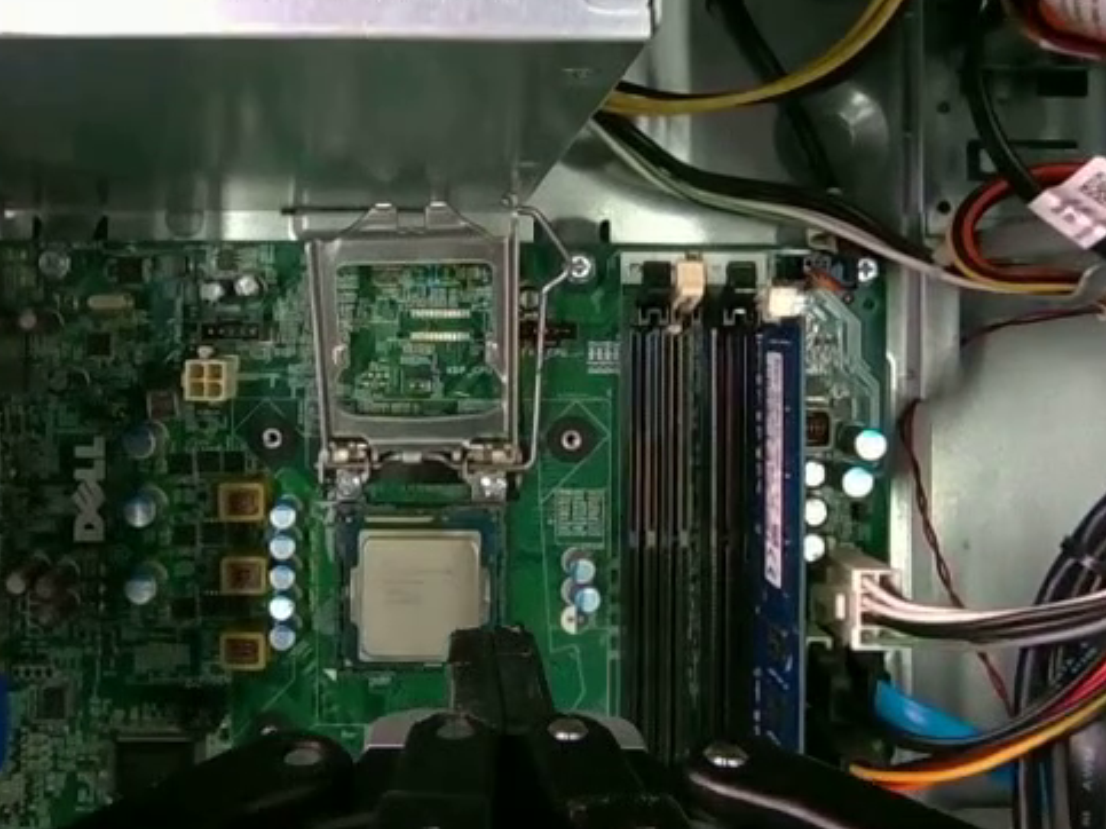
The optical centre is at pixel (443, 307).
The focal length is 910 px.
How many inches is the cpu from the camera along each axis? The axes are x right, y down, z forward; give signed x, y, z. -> (-0.2, 2.7, 8.8)
